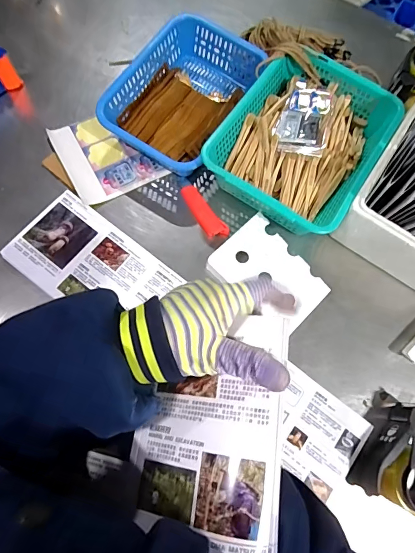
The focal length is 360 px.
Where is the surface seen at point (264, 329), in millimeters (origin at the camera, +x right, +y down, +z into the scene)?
(45, 42, 284)

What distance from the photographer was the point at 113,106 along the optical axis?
0.694 metres

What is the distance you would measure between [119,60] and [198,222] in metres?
0.437

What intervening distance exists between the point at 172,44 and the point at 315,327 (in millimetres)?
632

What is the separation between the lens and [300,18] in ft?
3.138

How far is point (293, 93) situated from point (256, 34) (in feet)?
0.627

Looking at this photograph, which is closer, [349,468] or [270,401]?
[270,401]

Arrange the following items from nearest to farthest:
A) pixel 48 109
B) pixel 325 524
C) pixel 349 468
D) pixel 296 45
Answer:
pixel 325 524 → pixel 349 468 → pixel 296 45 → pixel 48 109

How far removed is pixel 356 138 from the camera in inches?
28.26

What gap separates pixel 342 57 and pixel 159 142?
48.9 centimetres

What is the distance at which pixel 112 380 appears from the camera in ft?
0.769

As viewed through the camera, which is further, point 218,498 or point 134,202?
point 134,202

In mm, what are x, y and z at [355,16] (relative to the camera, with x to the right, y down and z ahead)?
(377, -665, 924)

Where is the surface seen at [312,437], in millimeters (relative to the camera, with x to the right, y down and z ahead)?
(167, 257, 580)

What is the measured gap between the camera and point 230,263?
2.123 ft

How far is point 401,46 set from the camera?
0.899 metres

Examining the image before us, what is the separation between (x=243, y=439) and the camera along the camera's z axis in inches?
10.16

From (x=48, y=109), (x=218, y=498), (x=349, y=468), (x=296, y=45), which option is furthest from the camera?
(x=48, y=109)

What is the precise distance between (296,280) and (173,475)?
443 mm

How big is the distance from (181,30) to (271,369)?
75.0cm

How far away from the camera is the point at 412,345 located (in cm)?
64.3

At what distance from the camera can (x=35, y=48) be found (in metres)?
0.813

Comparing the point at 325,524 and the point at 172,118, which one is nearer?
the point at 325,524
